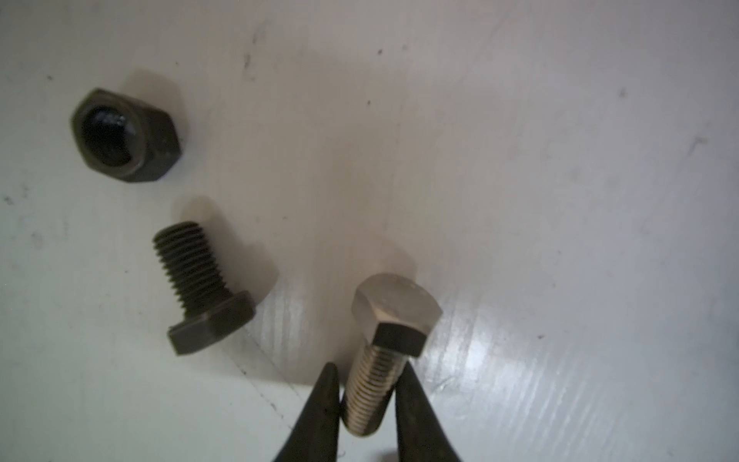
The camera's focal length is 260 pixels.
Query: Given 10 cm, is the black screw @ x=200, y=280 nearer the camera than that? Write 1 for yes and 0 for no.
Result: 1
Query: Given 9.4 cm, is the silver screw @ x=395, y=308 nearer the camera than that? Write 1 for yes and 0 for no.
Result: 1
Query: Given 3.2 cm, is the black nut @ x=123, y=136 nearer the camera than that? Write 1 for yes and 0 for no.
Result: 0
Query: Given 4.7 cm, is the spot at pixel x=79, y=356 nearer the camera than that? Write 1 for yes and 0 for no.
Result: 0
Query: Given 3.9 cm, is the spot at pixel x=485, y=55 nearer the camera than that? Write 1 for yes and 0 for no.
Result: 0
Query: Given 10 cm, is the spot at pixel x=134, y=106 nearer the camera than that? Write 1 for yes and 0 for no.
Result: 1
